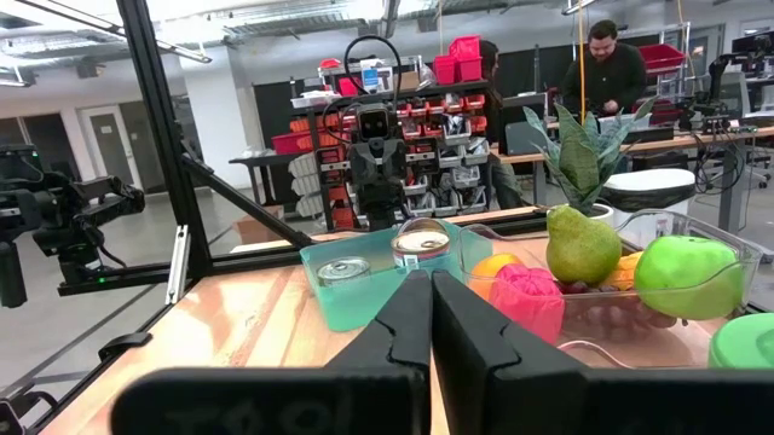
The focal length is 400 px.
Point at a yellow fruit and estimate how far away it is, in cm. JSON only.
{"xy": [492, 264], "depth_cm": 44.8}
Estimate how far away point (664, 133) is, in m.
2.052
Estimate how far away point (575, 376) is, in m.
0.037
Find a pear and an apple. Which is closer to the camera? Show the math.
Pear: at (584, 242), depth ≈ 40.9 cm
Apple: at (694, 294), depth ≈ 34.0 cm
Compare the depths: 34.0 < 40.9
Closer to the camera: apple
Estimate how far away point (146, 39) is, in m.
0.648
